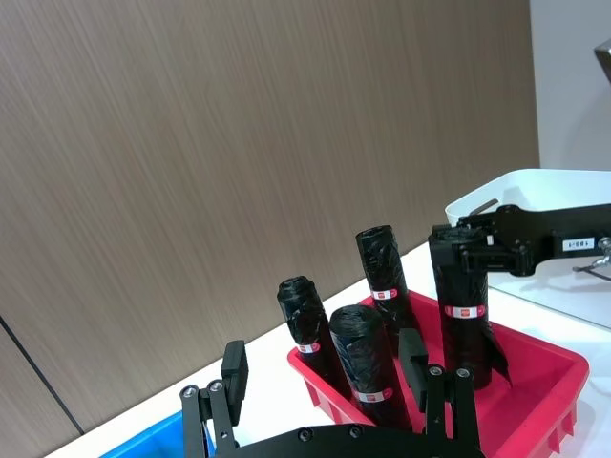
Please give distance of the surface at (593, 273) from the surface at (133, 134). Use mm. Just the number.
=> 552
Please give distance of the surface at (395, 333) from the surface at (57, 72). Use mm. Just the number.
=> 497
Please give distance of the surface at (299, 249) from the surface at (273, 391). Use mm. Just the number.
=> 217
what is distance of the surface at (395, 333) to the camera
Use mm. Just the number.
=> 452
From the camera's point of view, which is nearer: the surface at (299, 249) or the surface at (133, 134)?
=> surface at (133, 134)
What's the range from the camera to the surface at (198, 86)? Use mm. Just the number.
=> 494
